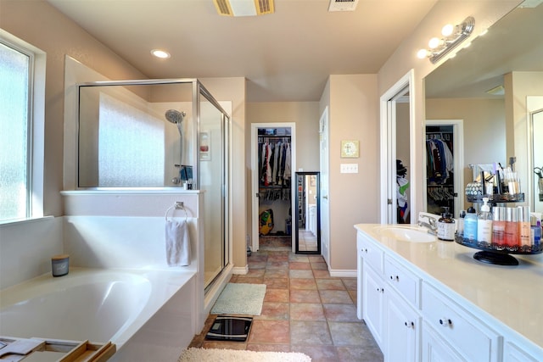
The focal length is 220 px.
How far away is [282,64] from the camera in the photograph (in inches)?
94.1

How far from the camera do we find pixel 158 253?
1.71m

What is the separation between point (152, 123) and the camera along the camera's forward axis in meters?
2.40

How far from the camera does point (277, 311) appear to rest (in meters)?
1.95

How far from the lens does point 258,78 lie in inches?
108

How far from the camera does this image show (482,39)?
125 cm

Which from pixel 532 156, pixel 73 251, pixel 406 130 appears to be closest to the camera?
pixel 532 156

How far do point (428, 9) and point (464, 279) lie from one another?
1.90 metres

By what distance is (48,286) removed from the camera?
1422 millimetres

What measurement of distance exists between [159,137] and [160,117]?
0.28m

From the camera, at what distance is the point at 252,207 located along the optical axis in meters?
3.60

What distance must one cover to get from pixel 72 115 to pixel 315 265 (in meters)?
3.05

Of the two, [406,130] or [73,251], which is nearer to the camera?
[73,251]

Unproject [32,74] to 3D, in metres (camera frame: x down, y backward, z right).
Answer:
(-0.75, -1.54, -1.68)

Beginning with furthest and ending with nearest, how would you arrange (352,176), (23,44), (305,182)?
(305,182)
(352,176)
(23,44)

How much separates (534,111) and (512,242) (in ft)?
1.96

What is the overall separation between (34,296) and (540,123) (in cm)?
278

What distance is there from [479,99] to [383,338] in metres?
1.52

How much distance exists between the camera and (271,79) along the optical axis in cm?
278

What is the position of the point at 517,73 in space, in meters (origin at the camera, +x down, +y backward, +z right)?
(-0.51, -1.03, 1.16)

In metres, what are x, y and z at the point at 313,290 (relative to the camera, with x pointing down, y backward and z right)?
(1.17, -2.32, 0.45)

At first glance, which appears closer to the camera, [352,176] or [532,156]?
[532,156]
